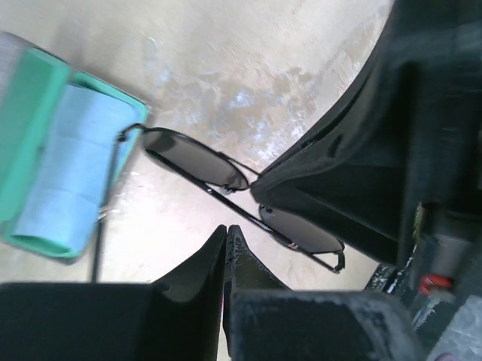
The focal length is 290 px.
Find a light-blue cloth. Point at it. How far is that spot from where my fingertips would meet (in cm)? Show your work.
Where the fingertips would meet: pixel (228, 232), depth ≈ 14.8 cm
Light-blue cloth: pixel (59, 214), depth ≈ 26.1 cm
Ahead = object depth - fingertip depth = 26.1 - 14.8 = 11.3 cm
Right of the fingertips ≈ -15.9 cm
Down from the fingertips ≈ 0.4 cm
Straight-line distance = √(ahead² + right² + down²) = √(11.3² + (-15.9)² + 0.4²) = 19.5 cm
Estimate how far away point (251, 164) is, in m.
0.292
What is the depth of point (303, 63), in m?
0.283
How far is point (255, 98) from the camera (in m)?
0.280
